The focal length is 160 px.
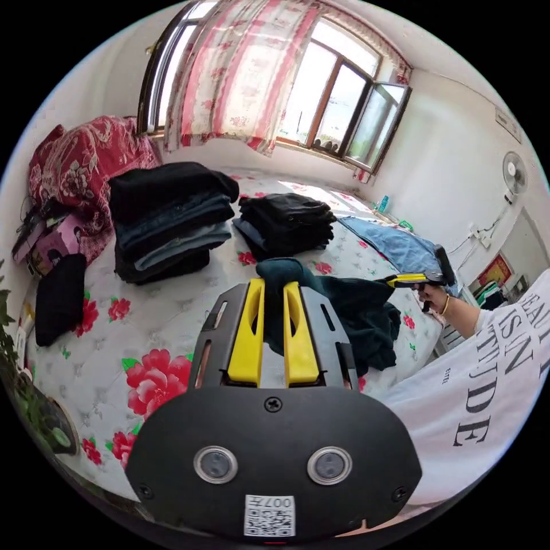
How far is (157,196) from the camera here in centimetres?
34.9

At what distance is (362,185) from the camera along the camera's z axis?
7.678 ft

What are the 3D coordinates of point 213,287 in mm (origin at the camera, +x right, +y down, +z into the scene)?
(-219, 32, 540)

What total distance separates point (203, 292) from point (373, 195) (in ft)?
9.78

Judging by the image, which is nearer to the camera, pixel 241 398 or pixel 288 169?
pixel 241 398

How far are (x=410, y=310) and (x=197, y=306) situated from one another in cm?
103.4

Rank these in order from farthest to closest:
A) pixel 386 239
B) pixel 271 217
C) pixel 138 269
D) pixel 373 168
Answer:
1. pixel 373 168
2. pixel 386 239
3. pixel 271 217
4. pixel 138 269

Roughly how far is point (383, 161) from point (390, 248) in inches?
79.79

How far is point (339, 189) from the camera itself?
2.26 m

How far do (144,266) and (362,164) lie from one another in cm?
289.9

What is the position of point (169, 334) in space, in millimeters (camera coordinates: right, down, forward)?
(-310, 162, 389)

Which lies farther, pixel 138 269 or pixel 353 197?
pixel 353 197

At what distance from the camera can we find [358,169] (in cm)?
205.4

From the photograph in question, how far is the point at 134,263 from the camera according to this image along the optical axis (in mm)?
354

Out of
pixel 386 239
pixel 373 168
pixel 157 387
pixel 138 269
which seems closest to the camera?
pixel 157 387

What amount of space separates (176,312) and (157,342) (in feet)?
0.37

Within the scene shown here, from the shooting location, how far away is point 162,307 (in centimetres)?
43.7

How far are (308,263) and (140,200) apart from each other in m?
0.69

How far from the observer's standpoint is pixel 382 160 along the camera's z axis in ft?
5.83

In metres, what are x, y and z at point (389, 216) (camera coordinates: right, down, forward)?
(1.784, -0.971, 2.050)

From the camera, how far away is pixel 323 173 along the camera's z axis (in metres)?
2.07

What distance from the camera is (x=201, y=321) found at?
1.467ft

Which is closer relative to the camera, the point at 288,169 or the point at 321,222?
the point at 321,222
